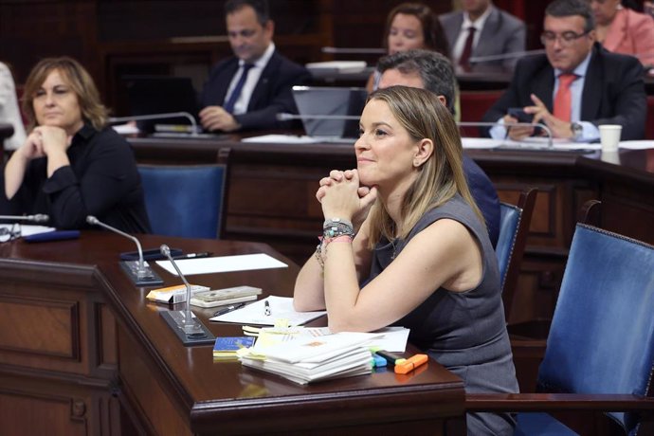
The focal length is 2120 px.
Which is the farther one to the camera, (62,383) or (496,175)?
(496,175)

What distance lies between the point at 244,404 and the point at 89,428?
2.38 m

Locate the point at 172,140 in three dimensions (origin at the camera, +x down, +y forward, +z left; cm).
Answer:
(-34, 936, 68)

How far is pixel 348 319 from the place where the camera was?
4.00 meters

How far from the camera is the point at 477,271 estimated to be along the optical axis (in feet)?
13.6

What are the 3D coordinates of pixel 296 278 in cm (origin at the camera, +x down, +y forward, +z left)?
(15, 523, 8)

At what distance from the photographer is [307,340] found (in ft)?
12.4

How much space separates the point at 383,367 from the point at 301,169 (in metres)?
5.12

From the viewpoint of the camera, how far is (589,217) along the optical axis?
15.9ft

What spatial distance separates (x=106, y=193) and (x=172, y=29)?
30.8 ft

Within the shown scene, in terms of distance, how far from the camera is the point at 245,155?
8948 millimetres

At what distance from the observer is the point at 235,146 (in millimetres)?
8994

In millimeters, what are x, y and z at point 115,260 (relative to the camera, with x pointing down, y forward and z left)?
(111, 5567, 556)

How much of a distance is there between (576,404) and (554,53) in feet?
16.8

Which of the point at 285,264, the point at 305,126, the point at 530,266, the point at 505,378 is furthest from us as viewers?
the point at 305,126

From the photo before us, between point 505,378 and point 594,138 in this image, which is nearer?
point 505,378

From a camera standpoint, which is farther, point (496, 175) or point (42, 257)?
point (496, 175)

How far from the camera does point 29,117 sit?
7159 mm

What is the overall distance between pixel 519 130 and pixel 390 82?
2.65 m

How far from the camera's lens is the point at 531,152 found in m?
7.75

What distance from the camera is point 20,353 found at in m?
5.78

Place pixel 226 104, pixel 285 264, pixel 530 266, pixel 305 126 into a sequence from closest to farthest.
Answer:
pixel 285 264 → pixel 530 266 → pixel 305 126 → pixel 226 104

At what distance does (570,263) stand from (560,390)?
1.04 ft
